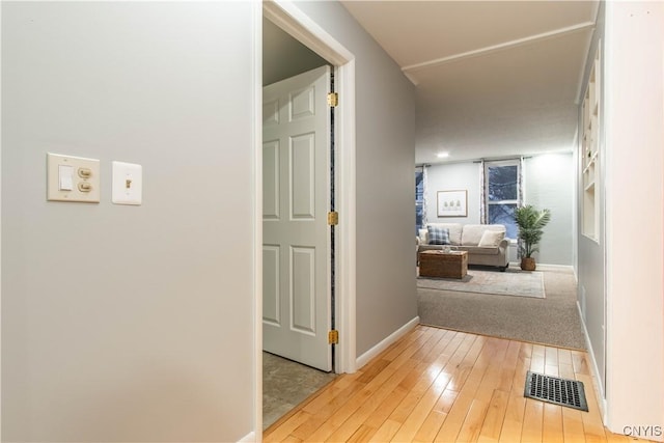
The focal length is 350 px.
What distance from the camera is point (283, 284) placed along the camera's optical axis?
8.20 ft

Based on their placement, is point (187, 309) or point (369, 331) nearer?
point (187, 309)

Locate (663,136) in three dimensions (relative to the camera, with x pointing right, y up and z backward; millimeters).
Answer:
(1446, 371, -1538)

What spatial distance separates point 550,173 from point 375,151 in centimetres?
623

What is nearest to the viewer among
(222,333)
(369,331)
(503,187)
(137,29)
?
(137,29)

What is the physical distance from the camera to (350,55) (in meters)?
2.23

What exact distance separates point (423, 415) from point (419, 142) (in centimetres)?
508

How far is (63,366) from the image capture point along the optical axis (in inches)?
36.7

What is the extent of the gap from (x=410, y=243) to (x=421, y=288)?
2.04m

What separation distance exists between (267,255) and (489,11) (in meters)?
2.18

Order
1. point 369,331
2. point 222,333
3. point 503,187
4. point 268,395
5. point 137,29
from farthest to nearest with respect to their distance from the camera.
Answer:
point 503,187, point 369,331, point 268,395, point 222,333, point 137,29

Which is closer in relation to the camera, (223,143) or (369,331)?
(223,143)

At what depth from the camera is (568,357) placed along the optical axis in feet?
8.29

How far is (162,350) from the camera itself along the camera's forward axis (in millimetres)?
1167

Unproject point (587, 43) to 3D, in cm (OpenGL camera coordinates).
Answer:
(189, 132, -261)

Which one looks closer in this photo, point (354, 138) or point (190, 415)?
point (190, 415)

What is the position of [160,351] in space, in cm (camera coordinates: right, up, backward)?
(-57, -43, -116)

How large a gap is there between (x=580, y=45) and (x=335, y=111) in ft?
6.51

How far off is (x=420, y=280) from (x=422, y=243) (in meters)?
2.08

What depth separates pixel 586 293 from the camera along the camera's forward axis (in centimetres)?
288

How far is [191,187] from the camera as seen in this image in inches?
49.6

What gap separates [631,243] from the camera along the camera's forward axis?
1.58m

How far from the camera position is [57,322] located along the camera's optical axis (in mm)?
915
